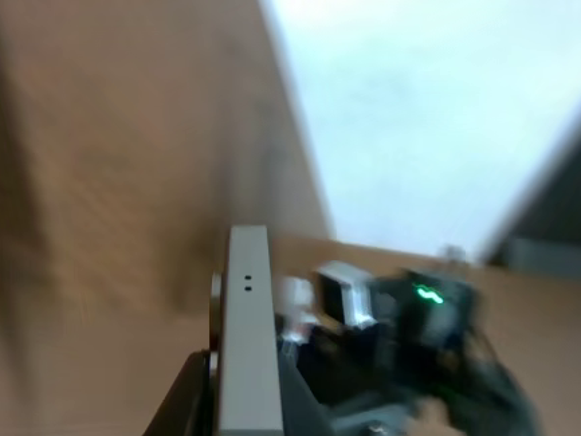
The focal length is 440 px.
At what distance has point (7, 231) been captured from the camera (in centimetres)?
19.3

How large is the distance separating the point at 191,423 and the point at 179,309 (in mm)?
318

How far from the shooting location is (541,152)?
64.0 cm

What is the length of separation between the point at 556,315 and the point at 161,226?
41.25 inches

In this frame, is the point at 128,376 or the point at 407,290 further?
the point at 407,290

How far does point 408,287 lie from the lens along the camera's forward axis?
0.375 m

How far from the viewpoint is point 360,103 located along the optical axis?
62.0 centimetres

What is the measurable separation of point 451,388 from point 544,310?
2.759ft

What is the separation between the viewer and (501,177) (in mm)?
729

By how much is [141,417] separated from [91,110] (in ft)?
0.803

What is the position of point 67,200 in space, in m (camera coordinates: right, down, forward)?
(-0.121, -0.009, 0.226)

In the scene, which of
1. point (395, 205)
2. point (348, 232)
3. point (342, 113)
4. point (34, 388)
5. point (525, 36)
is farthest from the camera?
point (348, 232)

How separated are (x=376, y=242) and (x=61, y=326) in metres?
0.983

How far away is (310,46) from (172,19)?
0.272 m

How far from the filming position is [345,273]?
342 mm

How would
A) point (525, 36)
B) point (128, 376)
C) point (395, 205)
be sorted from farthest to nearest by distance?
1. point (395, 205)
2. point (525, 36)
3. point (128, 376)

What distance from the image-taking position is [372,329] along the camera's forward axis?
0.344 m

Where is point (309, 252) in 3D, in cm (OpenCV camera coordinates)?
(3.3, 6.6, 83.1)

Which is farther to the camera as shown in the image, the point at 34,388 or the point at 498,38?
the point at 498,38

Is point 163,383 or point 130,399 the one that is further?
point 163,383

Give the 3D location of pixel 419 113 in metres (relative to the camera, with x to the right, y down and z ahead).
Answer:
(0.174, -0.143, 0.613)

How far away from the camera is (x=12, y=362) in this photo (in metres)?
0.207

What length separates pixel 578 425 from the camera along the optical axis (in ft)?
3.109
